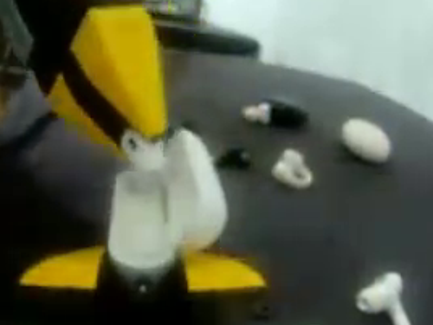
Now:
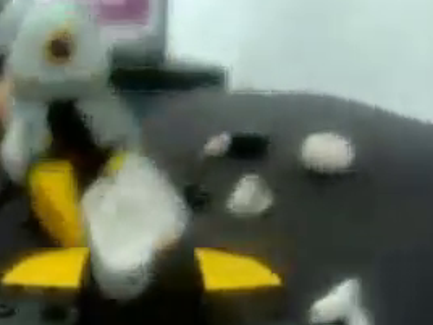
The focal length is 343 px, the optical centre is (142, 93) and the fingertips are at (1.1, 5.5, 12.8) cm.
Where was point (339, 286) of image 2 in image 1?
[384, 277]
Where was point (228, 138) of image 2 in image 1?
[267, 108]
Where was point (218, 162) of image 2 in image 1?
[258, 130]
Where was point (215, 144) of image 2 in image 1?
[254, 112]
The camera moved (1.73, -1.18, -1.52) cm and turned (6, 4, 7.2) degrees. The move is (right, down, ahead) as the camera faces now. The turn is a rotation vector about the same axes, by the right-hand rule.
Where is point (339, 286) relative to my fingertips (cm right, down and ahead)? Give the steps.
In image 1: (384, 277)
Lens distortion: too large to triangulate
Depth ≈ 12.5 cm
Right of the camera ≈ 9.4 cm
Down from the camera ≈ 9.2 cm
Offset = (right, down, depth) - fingertips = (9.4, 9.2, 12.5) - (1.1, 5.5, 12.8) = (8.3, 3.7, -0.3) cm
Between the fingers? no
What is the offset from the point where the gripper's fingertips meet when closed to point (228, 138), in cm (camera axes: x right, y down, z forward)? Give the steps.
In image 1: (267, 108)
Lens distortion: too large to triangulate
Depth ≈ 35.8 cm
Right of the camera ≈ 9.3 cm
Down from the camera ≈ 4.8 cm
Offset = (right, down, depth) - fingertips = (9.3, 4.8, 35.8) - (1.1, 5.5, 12.8) = (8.2, -0.7, 23.0) cm
Between the fingers? no
